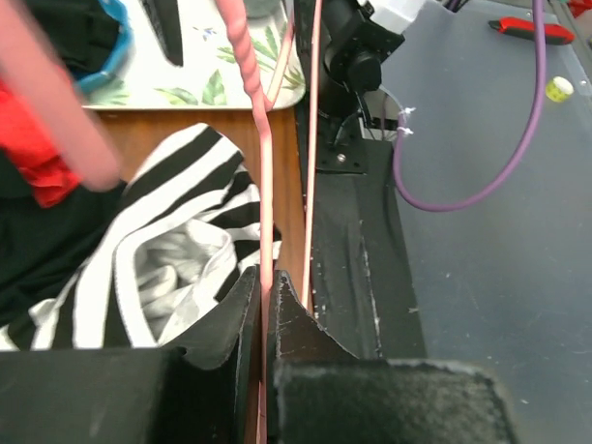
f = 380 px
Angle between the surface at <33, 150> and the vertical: 42°
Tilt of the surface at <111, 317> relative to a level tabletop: 14°
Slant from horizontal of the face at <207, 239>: 35°
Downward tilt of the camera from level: 62°
